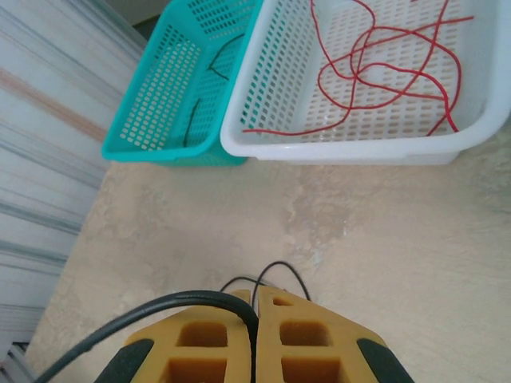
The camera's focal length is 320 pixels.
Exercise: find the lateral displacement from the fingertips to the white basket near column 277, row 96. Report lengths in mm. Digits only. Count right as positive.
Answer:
26
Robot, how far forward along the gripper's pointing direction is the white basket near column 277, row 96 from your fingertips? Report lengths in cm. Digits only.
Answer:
35.9
